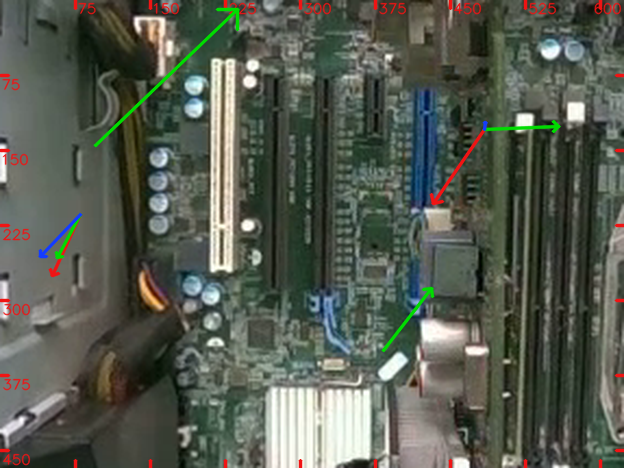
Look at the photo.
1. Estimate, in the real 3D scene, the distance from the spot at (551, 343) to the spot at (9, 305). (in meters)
0.211m
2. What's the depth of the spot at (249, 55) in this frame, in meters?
0.355m
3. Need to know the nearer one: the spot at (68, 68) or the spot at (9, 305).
The spot at (9, 305)
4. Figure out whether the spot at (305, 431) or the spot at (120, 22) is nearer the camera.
The spot at (120, 22)
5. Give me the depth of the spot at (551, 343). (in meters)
0.350m
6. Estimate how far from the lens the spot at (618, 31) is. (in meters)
0.340m
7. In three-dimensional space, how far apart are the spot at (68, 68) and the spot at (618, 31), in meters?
0.213m
